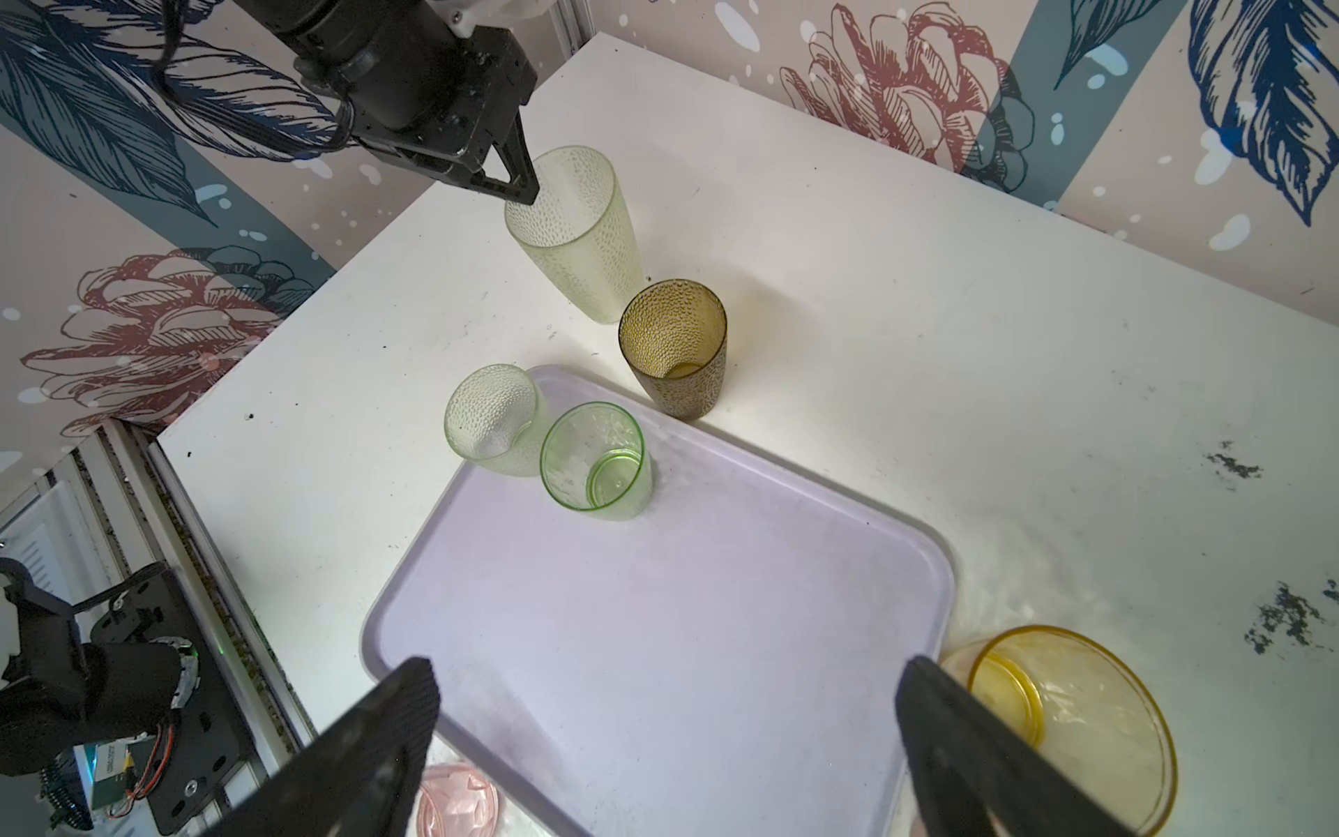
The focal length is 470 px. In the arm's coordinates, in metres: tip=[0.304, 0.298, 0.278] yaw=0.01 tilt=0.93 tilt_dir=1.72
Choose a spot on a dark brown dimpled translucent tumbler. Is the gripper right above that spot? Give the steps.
Dark brown dimpled translucent tumbler: pixel (671, 326)
Spot straight below the gripper: (732, 662)
Error right in the image ≈ -0.029 m
Error up in the image ≈ 0.227 m
Image right, in the arm's axes = (cos(yaw), sin(yaw)) = (cos(0.01), sin(0.01)) = (1.000, 0.010)
Image up, in the arm's axes = (-sin(yaw), cos(yaw)) = (-0.010, 1.000)
Move = error right · image right + error up · image up = -0.029 · (1.000, 0.010) + 0.227 · (-0.010, 1.000) = (-0.031, 0.227) m
Goal = tip + move = (0.304, 0.298) + (-0.031, 0.227) = (0.273, 0.525) m
Length of the move = √((-0.031)² + 0.227²) = 0.229 m
Lined up (within 0.02 m)? 0.229 ≥ 0.02, so no
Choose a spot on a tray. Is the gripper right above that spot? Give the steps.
Tray: pixel (671, 658)
Spot straight below the gripper: (732, 662)
Error right in the image ≈ -0.042 m
Error up in the image ≈ 0.003 m
Image right, in the arm's axes = (cos(yaw), sin(yaw)) = (cos(0.01), sin(0.01)) = (1.000, 0.010)
Image up, in the arm's axes = (-sin(yaw), cos(yaw)) = (-0.010, 1.000)
Move = error right · image right + error up · image up = -0.042 · (1.000, 0.010) + 0.003 · (-0.010, 1.000) = (-0.042, 0.003) m
Goal = tip + move = (0.304, 0.298) + (-0.042, 0.003) = (0.262, 0.301) m
Length of the move = √((-0.042)² + 0.003²) = 0.042 m
Lined up (within 0.02 m)? 0.042 ≥ 0.02, so no
